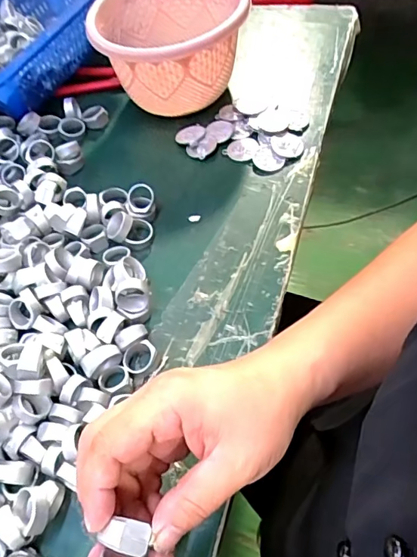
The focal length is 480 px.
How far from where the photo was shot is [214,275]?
37.9cm

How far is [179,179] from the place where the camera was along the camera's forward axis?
1.450 ft

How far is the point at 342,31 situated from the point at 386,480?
504 mm

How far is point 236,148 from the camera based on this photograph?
0.455 metres

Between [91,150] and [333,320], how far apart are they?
0.315 m

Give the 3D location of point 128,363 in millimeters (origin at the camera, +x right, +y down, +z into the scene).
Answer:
(-58, 62, 342)

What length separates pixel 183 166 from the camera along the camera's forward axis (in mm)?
453

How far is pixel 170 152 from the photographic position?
46.2 cm

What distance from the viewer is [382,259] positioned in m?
0.321

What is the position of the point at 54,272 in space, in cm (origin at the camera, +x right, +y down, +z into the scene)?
(-11.9, -0.5, 36.3)

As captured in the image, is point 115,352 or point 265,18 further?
point 265,18

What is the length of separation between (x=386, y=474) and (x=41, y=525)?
0.634 ft

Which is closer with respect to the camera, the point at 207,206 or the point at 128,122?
the point at 207,206

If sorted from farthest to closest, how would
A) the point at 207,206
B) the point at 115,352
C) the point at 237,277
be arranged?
1. the point at 207,206
2. the point at 237,277
3. the point at 115,352

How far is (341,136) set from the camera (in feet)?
5.209

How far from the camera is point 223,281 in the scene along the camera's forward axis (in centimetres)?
37.6

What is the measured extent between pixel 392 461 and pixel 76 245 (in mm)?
294

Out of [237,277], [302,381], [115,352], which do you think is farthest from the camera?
[237,277]

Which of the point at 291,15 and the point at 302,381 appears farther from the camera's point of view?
the point at 291,15

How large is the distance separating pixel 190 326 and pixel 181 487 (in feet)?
0.488

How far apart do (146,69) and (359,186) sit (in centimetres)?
111.9

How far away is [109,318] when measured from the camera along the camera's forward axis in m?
0.339

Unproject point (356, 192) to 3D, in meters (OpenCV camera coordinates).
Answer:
(0.413, -0.239, 1.383)
